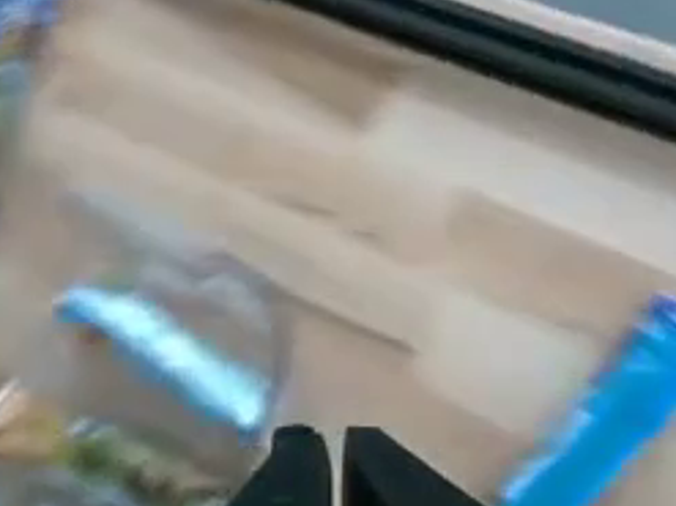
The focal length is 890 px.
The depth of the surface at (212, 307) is 40.5 cm.
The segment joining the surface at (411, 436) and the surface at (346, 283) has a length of 7.4 cm.
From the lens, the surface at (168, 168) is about 43.6 cm away.
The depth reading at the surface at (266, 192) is 42.0 cm.
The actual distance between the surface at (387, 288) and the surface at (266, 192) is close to 7.6 cm.
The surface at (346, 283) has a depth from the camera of 39.6 cm.
